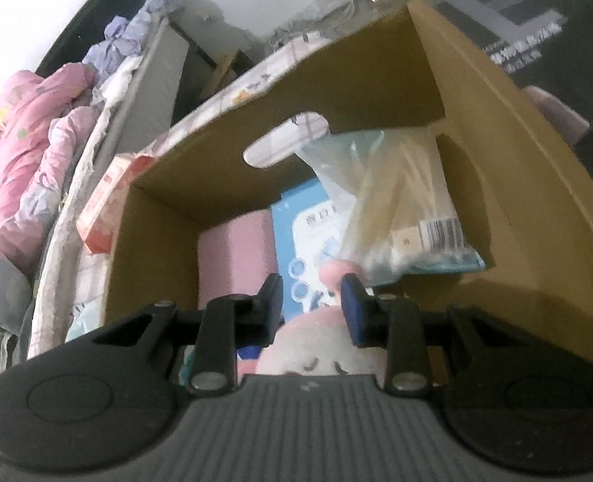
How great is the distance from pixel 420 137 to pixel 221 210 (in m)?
0.17

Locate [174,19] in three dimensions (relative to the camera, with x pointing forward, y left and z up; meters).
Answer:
(1.462, 0.678, 1.170)

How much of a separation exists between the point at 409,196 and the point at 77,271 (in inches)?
23.94

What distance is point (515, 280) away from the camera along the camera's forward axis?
6.64 inches

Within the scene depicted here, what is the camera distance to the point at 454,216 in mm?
183

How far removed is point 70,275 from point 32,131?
1.04m

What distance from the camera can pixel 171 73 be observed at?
1380 mm

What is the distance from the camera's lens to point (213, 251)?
0.29 m

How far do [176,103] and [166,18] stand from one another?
21.91 inches

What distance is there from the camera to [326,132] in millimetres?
226

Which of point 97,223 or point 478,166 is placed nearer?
point 478,166

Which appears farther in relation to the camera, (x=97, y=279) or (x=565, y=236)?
(x=97, y=279)

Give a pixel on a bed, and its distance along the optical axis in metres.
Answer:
(22, 179), 1.064 metres

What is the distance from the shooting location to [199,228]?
311mm

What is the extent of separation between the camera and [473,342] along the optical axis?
0.226ft

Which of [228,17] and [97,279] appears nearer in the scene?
[97,279]

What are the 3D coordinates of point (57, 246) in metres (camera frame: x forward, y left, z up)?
(0.568, 0.487, -0.024)

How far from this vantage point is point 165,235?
0.29m
